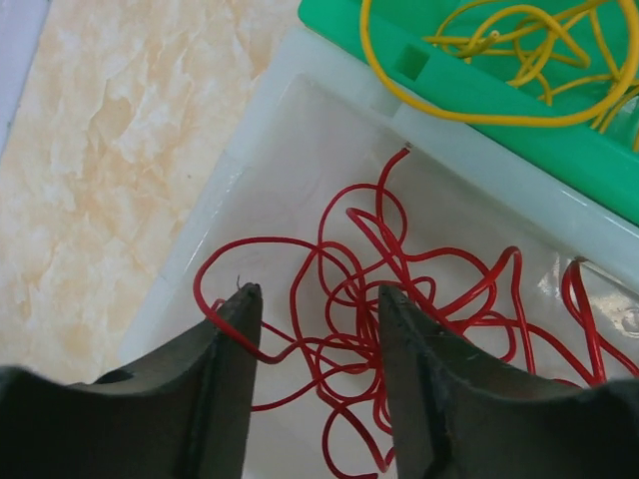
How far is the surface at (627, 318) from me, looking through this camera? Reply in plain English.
The depth of the surface at (627, 318) is 14.9 cm.
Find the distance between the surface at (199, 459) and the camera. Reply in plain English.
Along the camera's viewing axis, the surface at (199, 459) is 7.4 cm out.
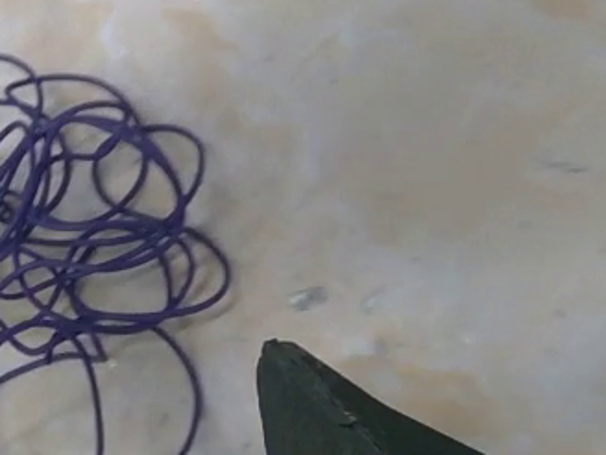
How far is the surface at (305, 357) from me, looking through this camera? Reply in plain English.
The depth of the surface at (305, 357) is 13.5 cm.
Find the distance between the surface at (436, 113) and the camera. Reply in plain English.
Along the camera's viewing axis, the surface at (436, 113) is 20.6 cm out.
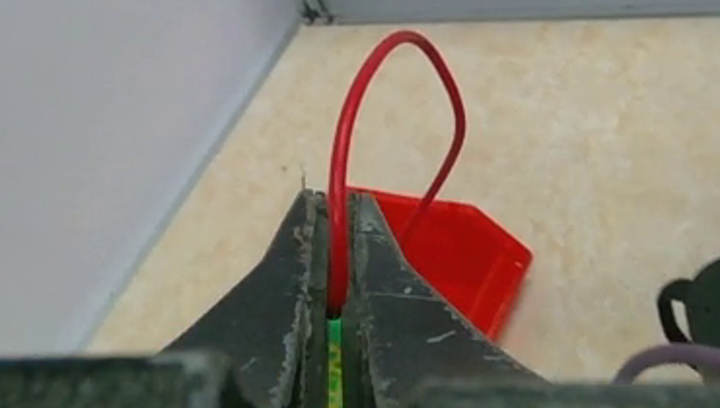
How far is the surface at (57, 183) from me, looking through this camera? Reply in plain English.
The depth of the surface at (57, 183) is 83.0 cm.
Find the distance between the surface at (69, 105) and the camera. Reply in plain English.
Along the camera's viewing axis, the surface at (69, 105) is 83.0 cm out.
